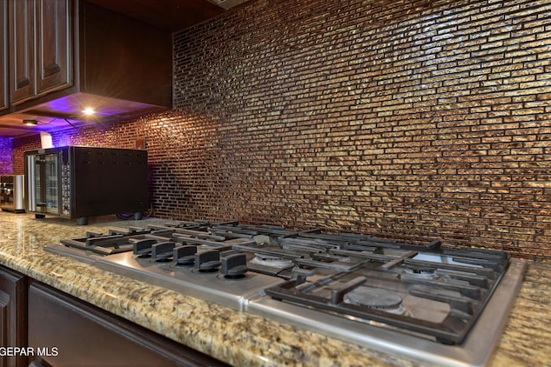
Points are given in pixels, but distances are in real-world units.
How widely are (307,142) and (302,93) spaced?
0.62ft

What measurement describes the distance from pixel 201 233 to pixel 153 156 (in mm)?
930

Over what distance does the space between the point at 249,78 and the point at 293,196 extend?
56 centimetres

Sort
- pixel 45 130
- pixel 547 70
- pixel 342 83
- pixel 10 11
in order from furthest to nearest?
1. pixel 45 130
2. pixel 10 11
3. pixel 342 83
4. pixel 547 70

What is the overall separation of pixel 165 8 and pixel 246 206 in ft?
3.08

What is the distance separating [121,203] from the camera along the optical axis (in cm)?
177

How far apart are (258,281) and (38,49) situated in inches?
69.4

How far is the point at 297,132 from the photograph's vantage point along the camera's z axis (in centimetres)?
134

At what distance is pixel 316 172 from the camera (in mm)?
1285

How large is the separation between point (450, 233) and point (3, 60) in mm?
2483

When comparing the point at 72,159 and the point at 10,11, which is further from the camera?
the point at 10,11

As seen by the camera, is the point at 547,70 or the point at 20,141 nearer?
the point at 547,70

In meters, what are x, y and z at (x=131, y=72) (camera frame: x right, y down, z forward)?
(-0.68, -0.53, 1.65)

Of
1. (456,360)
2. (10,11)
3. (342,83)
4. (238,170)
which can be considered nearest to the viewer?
(456,360)

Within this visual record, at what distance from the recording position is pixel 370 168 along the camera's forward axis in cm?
115

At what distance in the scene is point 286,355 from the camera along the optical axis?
1.47 feet

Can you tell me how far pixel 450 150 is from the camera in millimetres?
1008

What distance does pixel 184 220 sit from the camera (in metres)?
1.79

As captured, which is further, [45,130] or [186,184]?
[45,130]

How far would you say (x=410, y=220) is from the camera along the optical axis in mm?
1078

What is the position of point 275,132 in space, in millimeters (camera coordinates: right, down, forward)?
(0, -207, 1407)

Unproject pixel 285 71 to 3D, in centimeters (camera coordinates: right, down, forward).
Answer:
(4, -44, 137)

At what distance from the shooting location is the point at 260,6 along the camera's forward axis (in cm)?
145
